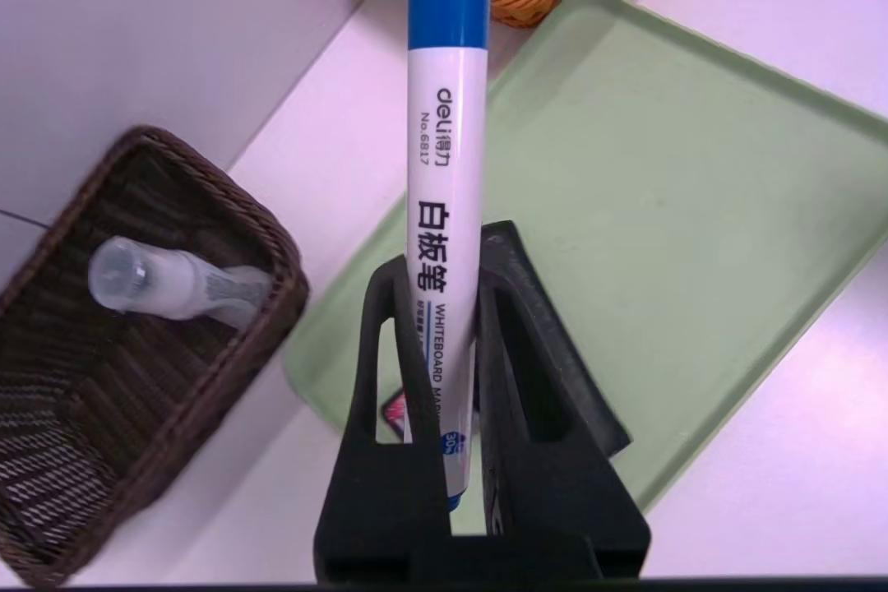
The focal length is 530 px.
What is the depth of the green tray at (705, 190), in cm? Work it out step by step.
Physical size ≈ 27.5 cm
Opposite edges: (501, 77), (797, 338)
Size in the image = √((797 - 501)² + (338 - 77)²) = 395 px
Depth = focal length · physical size / size in the image = 530 · 27.5 / 395 = 36.9 cm
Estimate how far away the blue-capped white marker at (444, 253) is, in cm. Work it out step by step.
Physical size ≈ 1.7 cm
Opposite edges: (407, 253), (478, 254)
Size in the image = √((478 - 407)² + (254 - 253)²) = 71 px
Depth = focal length · physical size / size in the image = 530 · 1.7 / 71 = 12.7 cm
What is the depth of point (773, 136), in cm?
34.7
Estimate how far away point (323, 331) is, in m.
0.428
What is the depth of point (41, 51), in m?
0.324
